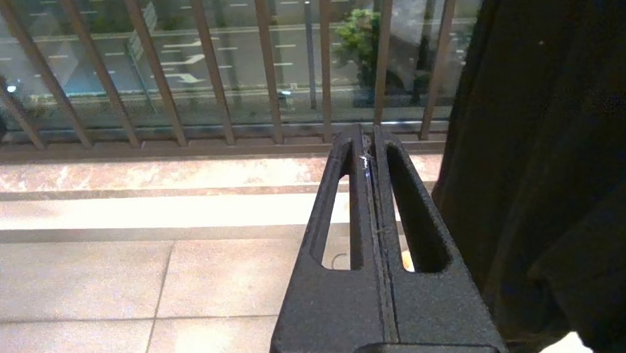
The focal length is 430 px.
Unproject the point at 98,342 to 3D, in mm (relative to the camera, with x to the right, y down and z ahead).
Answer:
(-571, 443, 1197)

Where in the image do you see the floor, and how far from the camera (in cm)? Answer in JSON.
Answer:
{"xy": [101, 274], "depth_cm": 130.6}

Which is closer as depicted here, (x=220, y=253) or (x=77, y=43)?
(x=77, y=43)

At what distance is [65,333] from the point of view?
47.85 inches

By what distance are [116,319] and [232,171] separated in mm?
524

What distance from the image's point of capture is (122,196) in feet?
3.852

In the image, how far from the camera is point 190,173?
3.868 feet

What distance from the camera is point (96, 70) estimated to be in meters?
0.989

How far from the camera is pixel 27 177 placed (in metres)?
1.191

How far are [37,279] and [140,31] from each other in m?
0.846

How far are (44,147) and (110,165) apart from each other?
0.573 ft

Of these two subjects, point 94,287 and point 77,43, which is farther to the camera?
point 94,287

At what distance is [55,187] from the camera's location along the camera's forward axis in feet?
3.843

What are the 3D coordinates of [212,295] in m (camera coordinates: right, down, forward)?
(-0.284, 0.335, 1.260)

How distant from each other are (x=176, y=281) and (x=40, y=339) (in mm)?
372

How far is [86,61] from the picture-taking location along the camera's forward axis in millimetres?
994

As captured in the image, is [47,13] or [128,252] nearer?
[47,13]

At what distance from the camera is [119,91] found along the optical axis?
1.062m
